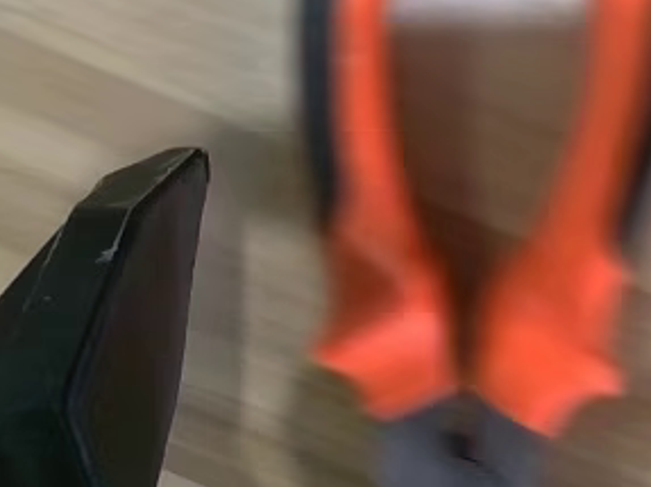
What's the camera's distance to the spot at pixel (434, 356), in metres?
About 0.127 m
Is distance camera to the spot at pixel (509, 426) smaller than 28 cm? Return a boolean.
True
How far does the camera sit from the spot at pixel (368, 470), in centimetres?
About 14.2 cm
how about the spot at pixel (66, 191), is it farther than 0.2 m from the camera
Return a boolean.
False
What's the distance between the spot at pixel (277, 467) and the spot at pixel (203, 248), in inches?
About 1.4 in
